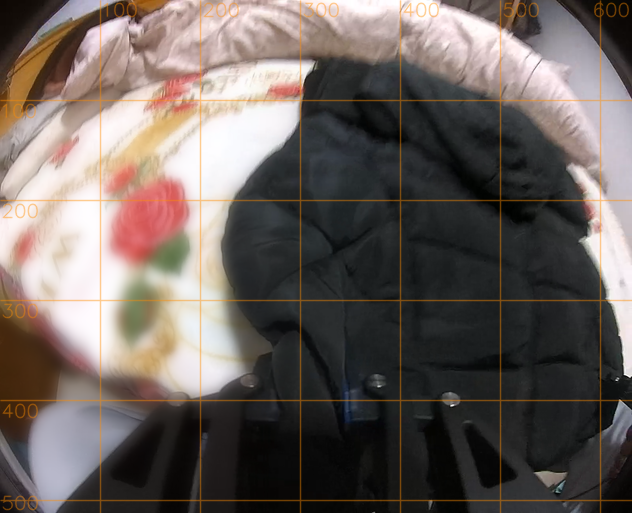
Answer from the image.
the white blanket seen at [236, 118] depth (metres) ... 0.27
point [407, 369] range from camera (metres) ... 0.12
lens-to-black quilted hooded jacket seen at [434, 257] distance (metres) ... 0.15
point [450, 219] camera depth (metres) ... 0.17
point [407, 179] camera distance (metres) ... 0.18
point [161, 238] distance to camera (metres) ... 0.18
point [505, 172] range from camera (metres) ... 0.17
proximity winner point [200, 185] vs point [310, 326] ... point [310, 326]
